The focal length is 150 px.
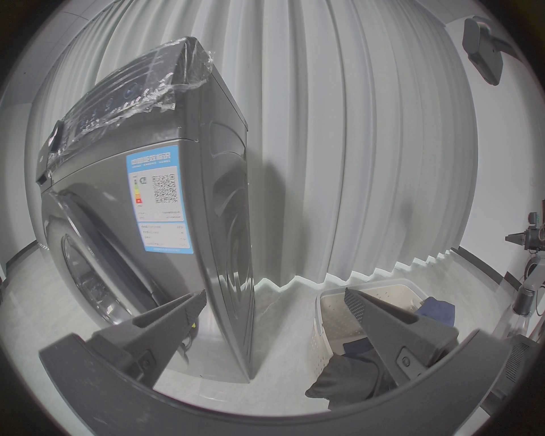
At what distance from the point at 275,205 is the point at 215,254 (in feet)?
1.74

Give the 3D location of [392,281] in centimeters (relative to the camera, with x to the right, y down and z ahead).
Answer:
(42.4, 22.4, 40.6)

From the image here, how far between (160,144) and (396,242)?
1.20 metres

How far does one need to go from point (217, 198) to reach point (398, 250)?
1.15 meters

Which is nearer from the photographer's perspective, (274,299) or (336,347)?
(336,347)

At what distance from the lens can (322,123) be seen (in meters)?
0.59

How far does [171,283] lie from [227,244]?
0.358ft

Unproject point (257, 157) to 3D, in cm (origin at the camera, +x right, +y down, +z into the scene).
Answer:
(-6.8, -27.2, 63.8)

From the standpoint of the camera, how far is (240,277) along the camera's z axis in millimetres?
349

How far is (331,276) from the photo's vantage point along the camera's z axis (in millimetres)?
900

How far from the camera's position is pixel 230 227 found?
0.875 ft

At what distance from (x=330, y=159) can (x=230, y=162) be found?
527mm

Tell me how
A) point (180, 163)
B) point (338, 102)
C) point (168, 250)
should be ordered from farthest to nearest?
point (338, 102), point (168, 250), point (180, 163)

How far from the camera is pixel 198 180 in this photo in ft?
0.45

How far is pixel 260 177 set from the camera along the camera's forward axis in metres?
0.68

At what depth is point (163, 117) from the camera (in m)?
0.10

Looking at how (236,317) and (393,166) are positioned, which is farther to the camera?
(393,166)

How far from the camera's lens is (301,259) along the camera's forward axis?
0.86 m

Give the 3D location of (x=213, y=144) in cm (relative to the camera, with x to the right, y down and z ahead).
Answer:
(-7.5, -9.6, 17.2)

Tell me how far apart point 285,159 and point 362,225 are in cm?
53.7

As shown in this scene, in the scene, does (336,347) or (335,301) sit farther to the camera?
(336,347)

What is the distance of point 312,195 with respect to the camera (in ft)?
2.38

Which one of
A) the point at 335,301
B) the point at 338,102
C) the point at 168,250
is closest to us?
the point at 168,250
